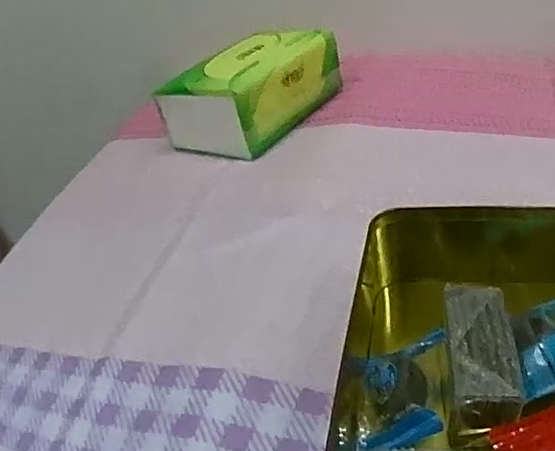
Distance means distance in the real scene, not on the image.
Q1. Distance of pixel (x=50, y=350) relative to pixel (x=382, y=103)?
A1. Around 32.0 centimeters.

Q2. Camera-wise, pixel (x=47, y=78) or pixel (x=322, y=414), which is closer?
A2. pixel (x=322, y=414)

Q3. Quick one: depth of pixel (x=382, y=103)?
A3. About 44.7 centimeters.

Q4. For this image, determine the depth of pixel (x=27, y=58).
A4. Roughly 68.7 centimeters from the viewpoint.

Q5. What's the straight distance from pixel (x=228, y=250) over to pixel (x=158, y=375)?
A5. They're about 9.5 centimeters apart.

